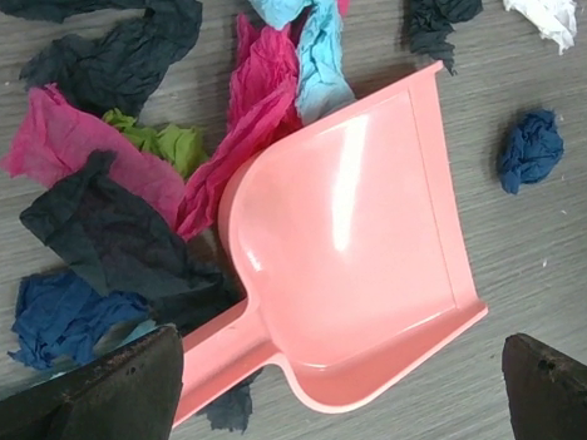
Which way — left or right — should the gripper slide to avoid the small green scrap at (174, 142)?
=> right
On screen, must the pink plastic dustpan at (340, 226) move down or up to reach the white scrap at (547, 3)?
=> up
Ignoring horizontal offset, is the small green scrap at (174, 142) down or up from the pink plastic dustpan at (340, 226) in the frame?
=> up
